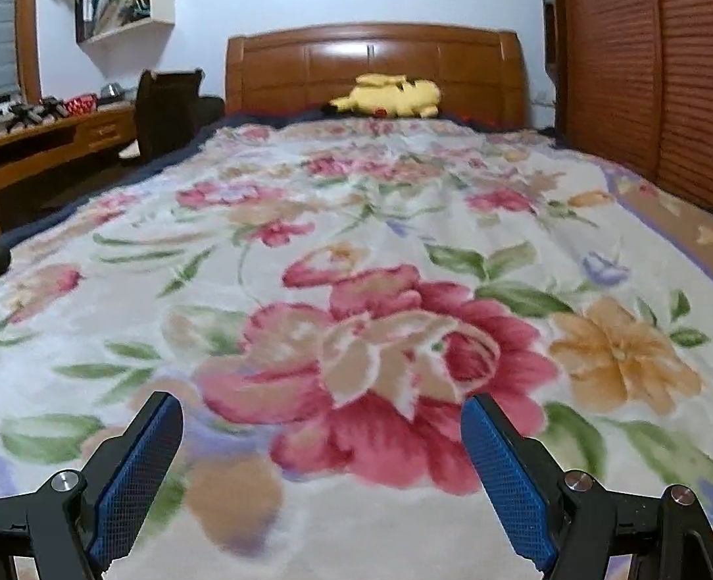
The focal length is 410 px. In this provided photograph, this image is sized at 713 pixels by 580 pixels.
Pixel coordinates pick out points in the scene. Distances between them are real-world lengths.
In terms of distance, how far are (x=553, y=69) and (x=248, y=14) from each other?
5.491 feet

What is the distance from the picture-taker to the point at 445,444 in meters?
0.27

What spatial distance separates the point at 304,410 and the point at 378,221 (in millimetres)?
441

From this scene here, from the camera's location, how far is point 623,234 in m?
0.61

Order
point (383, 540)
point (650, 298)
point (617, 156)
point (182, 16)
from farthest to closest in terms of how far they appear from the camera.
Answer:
point (182, 16) → point (617, 156) → point (650, 298) → point (383, 540)

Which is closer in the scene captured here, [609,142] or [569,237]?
[569,237]

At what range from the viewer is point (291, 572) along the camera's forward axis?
0.597ft

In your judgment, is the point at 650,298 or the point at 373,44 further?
the point at 373,44

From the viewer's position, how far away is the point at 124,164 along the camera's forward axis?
1.65m

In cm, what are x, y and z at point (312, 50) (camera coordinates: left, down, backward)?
(21.5, -127.6, -190.3)

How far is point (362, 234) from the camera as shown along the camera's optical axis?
0.63 meters

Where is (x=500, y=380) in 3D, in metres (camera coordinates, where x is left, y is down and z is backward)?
(-0.123, 0.077, -0.329)

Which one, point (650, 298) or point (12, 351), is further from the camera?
point (650, 298)

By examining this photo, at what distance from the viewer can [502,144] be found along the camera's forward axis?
4.742 feet

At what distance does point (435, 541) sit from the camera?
20.1cm

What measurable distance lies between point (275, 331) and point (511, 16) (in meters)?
2.25

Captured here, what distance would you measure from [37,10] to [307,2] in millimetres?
1558

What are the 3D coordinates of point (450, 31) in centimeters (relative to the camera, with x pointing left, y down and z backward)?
(-52.1, -135.3, -180.7)

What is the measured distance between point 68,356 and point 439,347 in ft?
1.20

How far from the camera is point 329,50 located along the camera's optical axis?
1895mm

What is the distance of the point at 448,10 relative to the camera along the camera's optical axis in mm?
1780

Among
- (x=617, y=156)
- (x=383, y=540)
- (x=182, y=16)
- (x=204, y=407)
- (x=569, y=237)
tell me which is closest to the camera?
(x=383, y=540)

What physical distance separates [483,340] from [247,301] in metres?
0.25
